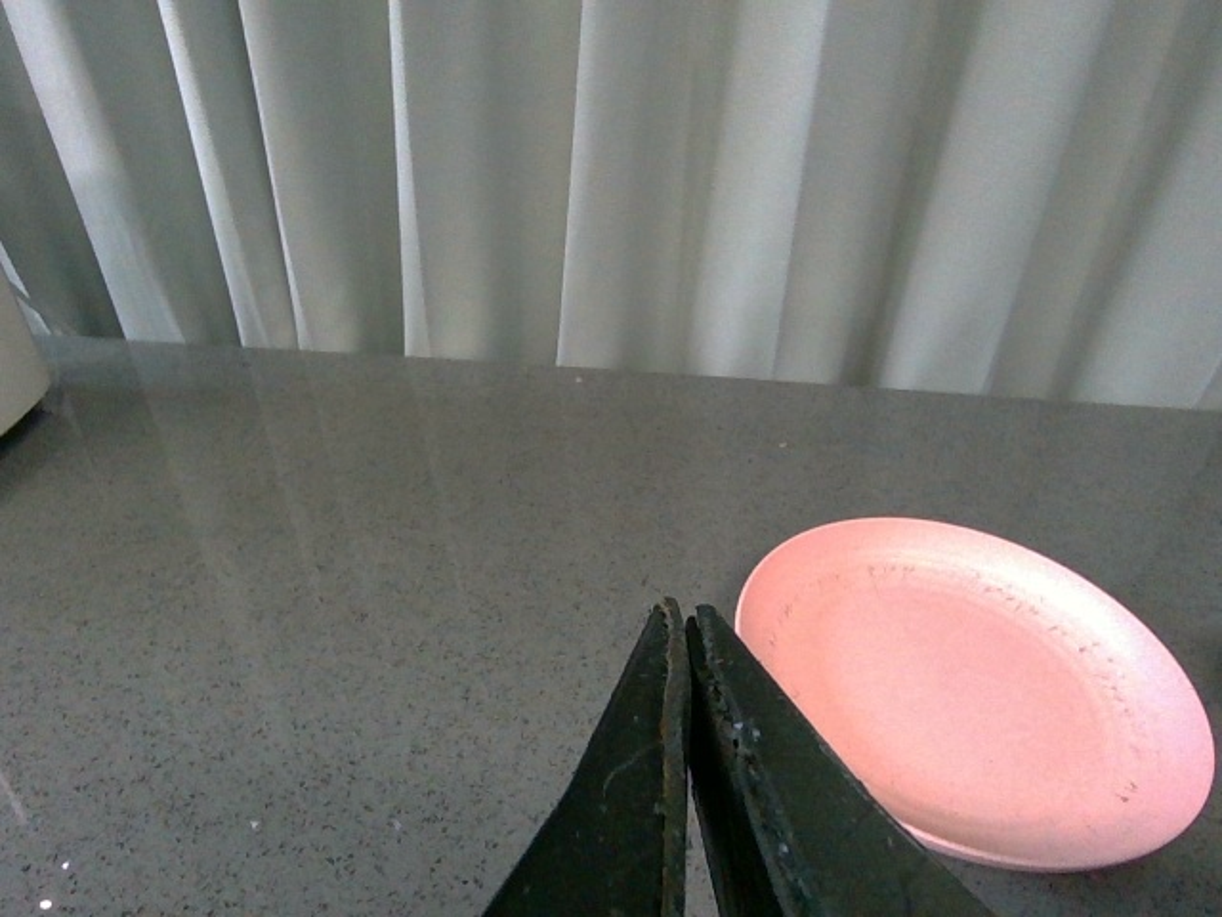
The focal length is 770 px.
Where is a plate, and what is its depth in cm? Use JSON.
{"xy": [1012, 715], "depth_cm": 38.4}
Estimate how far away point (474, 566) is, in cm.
48.5
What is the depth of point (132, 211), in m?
0.689
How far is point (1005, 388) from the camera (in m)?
0.711
